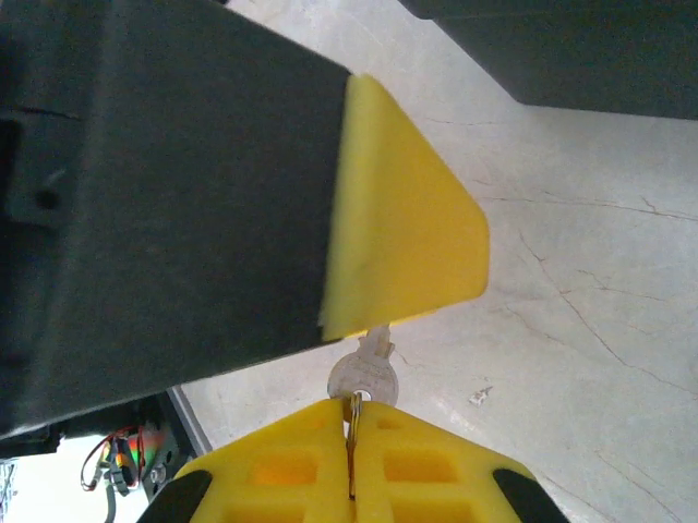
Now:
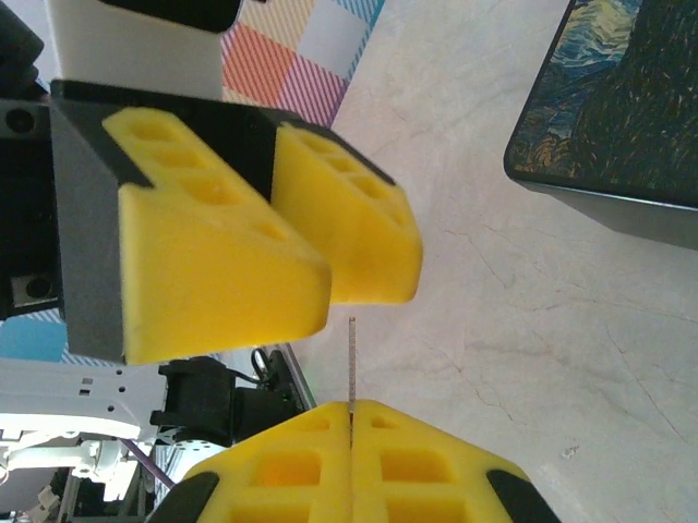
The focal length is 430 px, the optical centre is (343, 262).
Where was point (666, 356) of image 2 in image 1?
[597, 258]
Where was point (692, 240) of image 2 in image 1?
[643, 85]
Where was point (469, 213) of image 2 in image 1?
hidden
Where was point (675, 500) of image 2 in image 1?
[612, 439]
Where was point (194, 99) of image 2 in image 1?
out of view
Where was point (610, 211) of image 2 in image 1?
[542, 39]
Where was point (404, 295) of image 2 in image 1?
moved
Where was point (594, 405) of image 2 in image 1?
[509, 333]
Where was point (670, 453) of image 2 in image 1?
[605, 381]
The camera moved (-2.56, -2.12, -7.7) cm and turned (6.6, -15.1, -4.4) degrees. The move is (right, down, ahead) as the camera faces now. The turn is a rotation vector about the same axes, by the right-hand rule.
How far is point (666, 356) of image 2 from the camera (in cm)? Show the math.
In image 1: (597, 258)
Lens distortion: small
Corrected for the turn = (597, 258) rotated by (-6.6, 15.1, 4.4) degrees = (784, 342)
Parallax in x = 784 - 666 = 118 px
Pixels from centre = 784 - 343 = 441 px
Depth = (focal length · move right - pixels from centre · move ahead) / parallax = (430 · (-2.56) - 441 · (-7.7)) / 118 = (-1100.8 - (-3395.7)) / 118 = 2294.9 / 118 = 19.4 cm
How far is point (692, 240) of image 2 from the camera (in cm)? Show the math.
In image 1: (643, 85)
Lens distortion: small
Corrected for the turn = (643, 85) rotated by (-6.6, 15.1, 4.4) degrees = (850, 135)
Parallax in x = 850 - 692 = 158 px
Pixels from centre = 850 - 343 = 507 px
Depth = (focal length · move right - pixels from centre · move ahead) / parallax = (430 · (-2.56) - 507 · (-7.7)) / 158 = (-1100.8 - (-3903.9)) / 158 = 2803.1 / 158 = 17.7 cm
